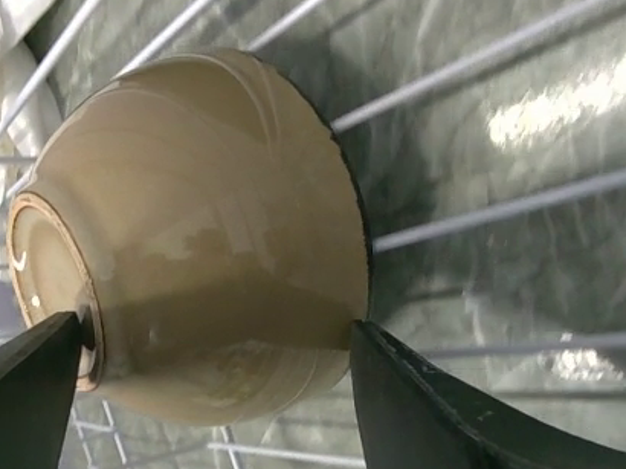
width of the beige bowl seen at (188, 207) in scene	9.4 centimeters
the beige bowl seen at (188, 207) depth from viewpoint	12.9 centimeters
